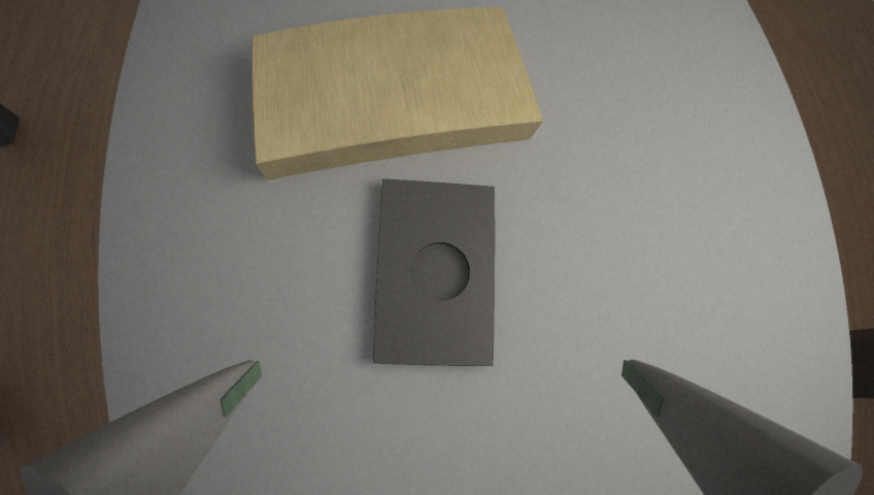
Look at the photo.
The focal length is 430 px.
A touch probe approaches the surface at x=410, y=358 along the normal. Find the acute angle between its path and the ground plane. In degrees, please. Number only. 89
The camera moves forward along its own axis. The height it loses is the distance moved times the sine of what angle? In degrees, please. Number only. 77
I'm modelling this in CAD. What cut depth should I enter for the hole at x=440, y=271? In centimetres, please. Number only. 0.6
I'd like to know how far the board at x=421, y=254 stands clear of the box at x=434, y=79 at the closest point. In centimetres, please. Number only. 1.6
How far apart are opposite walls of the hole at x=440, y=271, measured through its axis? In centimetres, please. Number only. 3.5
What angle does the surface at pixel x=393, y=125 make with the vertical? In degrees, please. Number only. 90
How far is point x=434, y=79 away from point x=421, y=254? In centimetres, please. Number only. 10.9
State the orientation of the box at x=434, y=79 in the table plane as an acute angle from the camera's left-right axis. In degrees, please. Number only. 12
